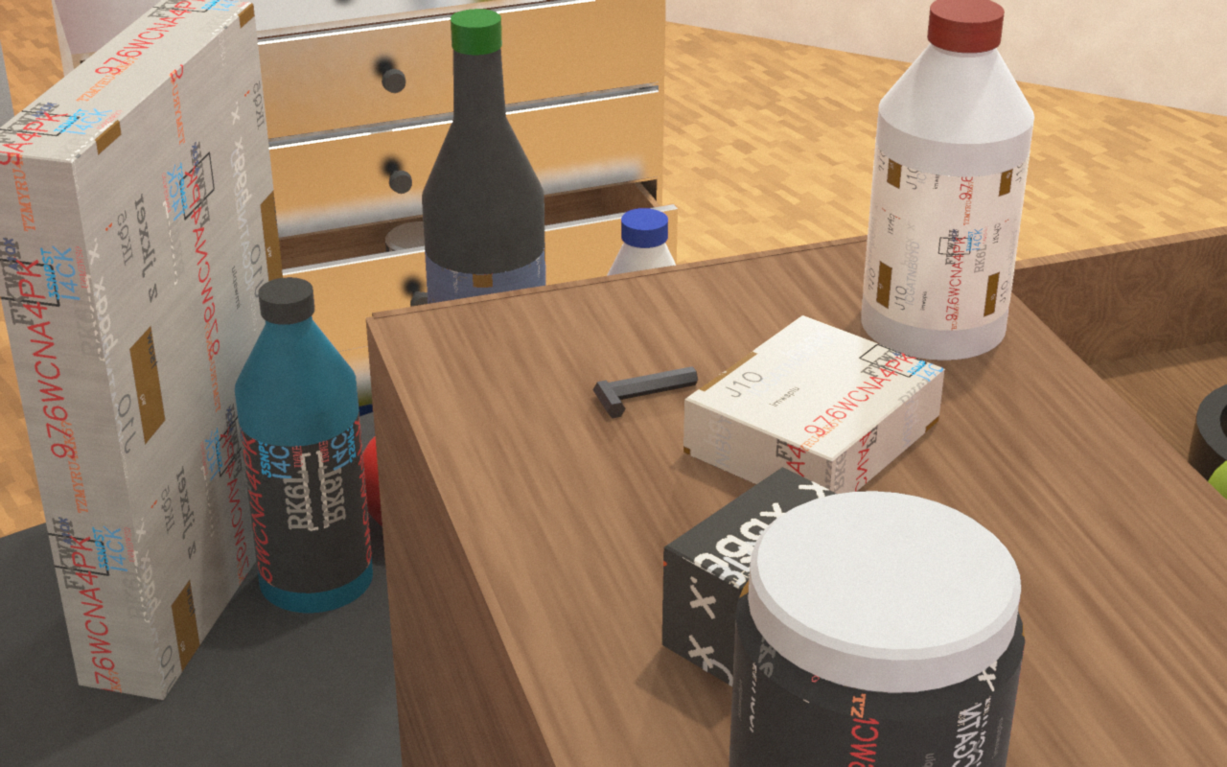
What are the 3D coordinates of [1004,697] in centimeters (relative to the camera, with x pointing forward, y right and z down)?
(50.3, 10.6, 8.5)

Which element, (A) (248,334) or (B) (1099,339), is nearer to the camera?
(B) (1099,339)

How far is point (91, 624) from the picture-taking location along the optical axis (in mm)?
1012

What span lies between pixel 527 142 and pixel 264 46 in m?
0.34

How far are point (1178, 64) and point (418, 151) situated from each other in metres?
1.79

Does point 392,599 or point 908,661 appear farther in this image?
point 392,599

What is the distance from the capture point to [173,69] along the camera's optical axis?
37.20 inches

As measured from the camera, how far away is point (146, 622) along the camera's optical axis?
100.0cm

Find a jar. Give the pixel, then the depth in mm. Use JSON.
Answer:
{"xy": [876, 639], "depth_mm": 484}

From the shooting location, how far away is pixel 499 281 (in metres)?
1.14

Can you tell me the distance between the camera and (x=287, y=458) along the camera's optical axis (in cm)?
103.6

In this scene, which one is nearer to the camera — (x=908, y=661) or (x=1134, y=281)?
(x=908, y=661)

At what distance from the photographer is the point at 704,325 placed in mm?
829

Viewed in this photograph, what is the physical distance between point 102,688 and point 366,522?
6.95 inches

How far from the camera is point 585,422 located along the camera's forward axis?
763 mm

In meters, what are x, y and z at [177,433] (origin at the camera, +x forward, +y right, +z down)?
(1.003, -0.236, 0.027)

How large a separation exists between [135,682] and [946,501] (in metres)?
0.52

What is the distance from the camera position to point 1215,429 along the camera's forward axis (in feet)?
2.87
